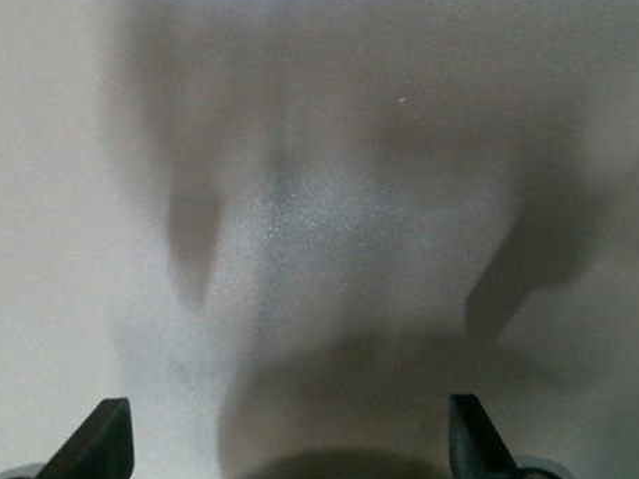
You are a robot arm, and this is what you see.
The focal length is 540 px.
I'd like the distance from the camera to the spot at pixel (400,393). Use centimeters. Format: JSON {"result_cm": 18.1}
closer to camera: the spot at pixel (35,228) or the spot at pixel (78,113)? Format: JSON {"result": "spot at pixel (78,113)"}
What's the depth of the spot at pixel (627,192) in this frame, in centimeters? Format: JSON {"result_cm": 13.3}
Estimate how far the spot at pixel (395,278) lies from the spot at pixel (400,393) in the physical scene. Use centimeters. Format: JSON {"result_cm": 4.7}
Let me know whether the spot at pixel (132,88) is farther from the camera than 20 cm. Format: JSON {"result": false}
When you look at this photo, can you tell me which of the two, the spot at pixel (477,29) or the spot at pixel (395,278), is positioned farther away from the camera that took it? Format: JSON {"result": "spot at pixel (395,278)"}
